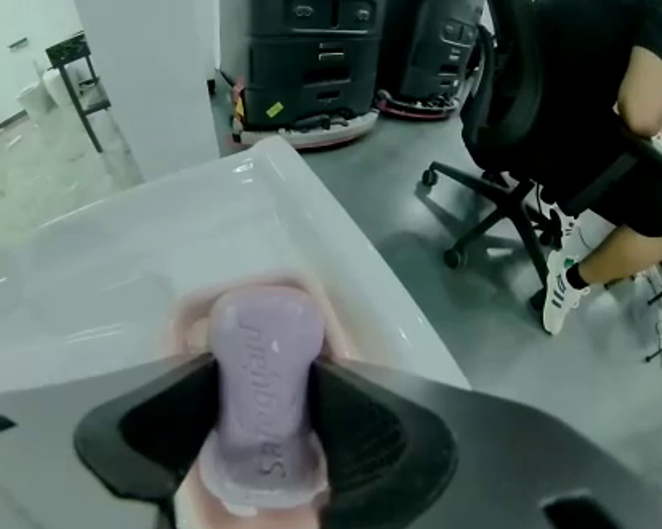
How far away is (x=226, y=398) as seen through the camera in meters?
0.086

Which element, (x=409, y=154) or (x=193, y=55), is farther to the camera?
(x=409, y=154)

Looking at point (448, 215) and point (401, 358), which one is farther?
point (448, 215)

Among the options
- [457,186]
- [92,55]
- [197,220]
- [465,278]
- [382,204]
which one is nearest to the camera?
[197,220]

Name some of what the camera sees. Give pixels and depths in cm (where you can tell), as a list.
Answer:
- office chair (512, 45)
- white basin (63, 294): 10.1 cm
- pink soap dish (180, 327): 10.2 cm

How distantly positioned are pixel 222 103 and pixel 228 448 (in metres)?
1.189

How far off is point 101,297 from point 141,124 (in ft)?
1.847

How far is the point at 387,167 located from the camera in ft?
3.378

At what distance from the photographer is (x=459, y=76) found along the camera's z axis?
3.953 ft

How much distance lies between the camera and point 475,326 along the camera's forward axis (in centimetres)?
71.9

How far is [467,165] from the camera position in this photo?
116.9 centimetres

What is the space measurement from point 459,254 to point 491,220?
0.613ft

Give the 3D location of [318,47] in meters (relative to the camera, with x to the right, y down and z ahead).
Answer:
(-0.002, -0.720, 0.636)

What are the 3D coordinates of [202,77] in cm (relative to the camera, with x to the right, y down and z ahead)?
(-28.4, -45.0, 42.2)

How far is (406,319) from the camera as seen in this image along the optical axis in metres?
0.130

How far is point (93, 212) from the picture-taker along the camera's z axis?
0.390ft

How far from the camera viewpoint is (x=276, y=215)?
6.08 inches

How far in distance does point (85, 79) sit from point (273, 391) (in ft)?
13.771
